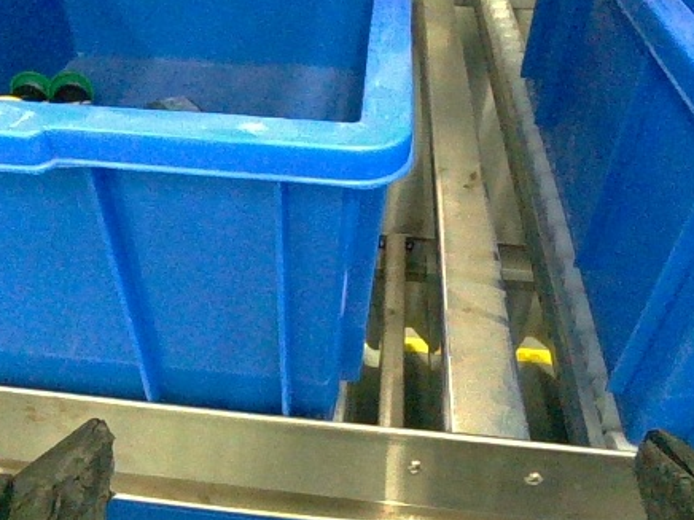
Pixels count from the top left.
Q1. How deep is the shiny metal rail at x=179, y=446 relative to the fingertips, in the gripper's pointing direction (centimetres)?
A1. Moving straight along its axis, the tool tip reaches the level of the shiny metal rail at x=179, y=446 after 13.2 cm.

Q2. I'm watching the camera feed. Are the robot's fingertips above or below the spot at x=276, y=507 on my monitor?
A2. The robot's fingertips appear above the spot at x=276, y=507 in the camera image.

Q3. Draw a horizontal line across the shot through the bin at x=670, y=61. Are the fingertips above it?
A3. No.

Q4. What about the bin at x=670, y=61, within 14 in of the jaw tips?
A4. yes

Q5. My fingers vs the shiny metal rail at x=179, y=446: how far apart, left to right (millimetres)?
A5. In the left-right direction, the shiny metal rail at x=179, y=446 is displaced from the claw by 65 mm to the left.

